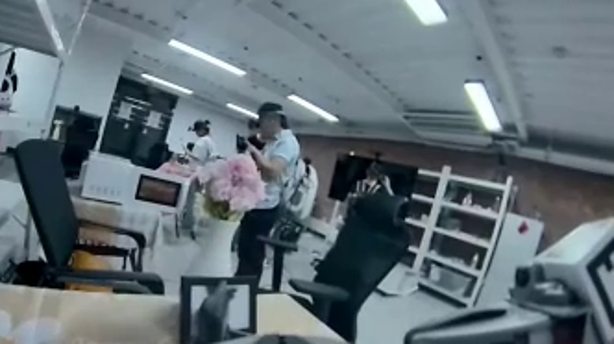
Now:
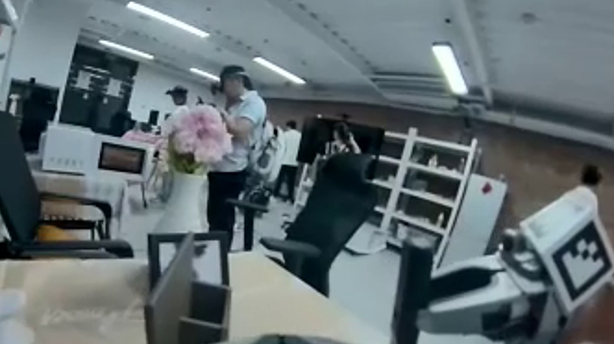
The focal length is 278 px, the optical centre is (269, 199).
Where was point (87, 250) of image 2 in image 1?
[120, 281]
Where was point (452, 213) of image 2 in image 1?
[487, 254]
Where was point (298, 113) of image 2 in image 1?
[331, 150]
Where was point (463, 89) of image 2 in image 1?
[496, 126]
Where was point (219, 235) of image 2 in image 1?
[249, 280]
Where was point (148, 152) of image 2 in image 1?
[184, 186]
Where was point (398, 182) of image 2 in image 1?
[431, 221]
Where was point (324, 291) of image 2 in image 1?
[351, 336]
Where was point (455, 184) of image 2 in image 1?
[490, 223]
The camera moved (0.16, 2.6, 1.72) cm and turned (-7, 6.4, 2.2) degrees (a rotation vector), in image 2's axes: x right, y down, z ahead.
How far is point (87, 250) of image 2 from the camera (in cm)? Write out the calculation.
In image 1: (120, 281)
Lens distortion: too large to triangulate
Depth ≈ 70.6 cm
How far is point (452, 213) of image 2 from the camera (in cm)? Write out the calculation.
In image 1: (487, 254)
Lens distortion: too large to triangulate
Depth ≈ 366.3 cm
